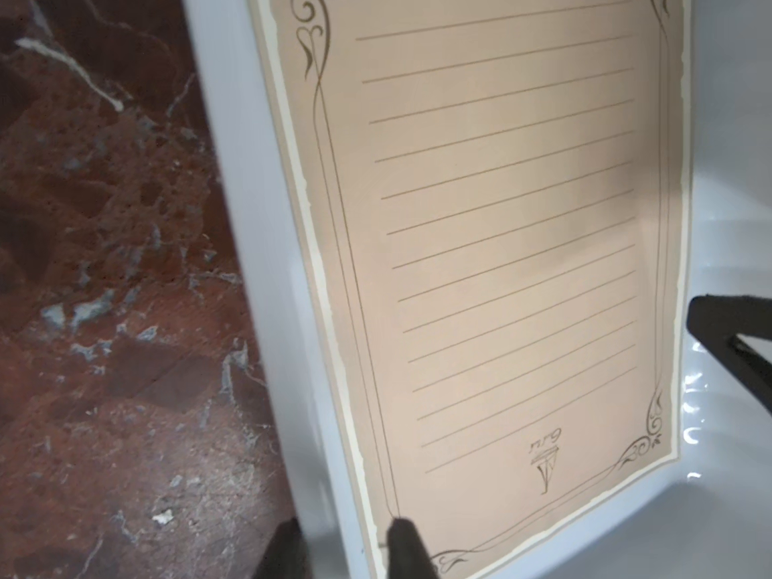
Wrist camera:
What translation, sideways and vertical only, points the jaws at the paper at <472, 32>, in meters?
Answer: right 0.044 / up 0.092
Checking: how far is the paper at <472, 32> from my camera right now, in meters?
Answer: 0.156
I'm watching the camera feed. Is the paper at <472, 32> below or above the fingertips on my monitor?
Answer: above
